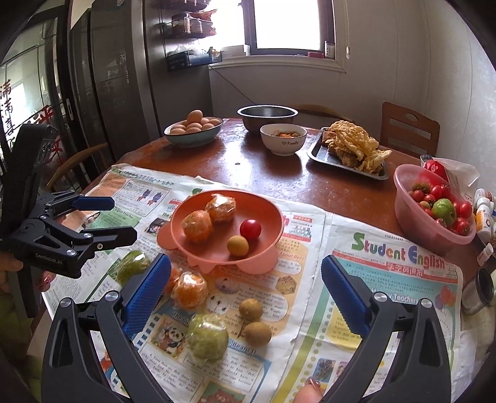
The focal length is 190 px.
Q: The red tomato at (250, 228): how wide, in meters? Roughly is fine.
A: It's about 0.03 meters across.
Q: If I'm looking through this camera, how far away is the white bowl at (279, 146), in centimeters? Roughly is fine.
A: Looks like 41 centimeters.
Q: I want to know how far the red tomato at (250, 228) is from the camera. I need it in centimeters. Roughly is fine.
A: About 24 centimeters from the camera.
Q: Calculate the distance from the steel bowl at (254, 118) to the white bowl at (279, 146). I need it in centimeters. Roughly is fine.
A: They're about 15 centimeters apart.
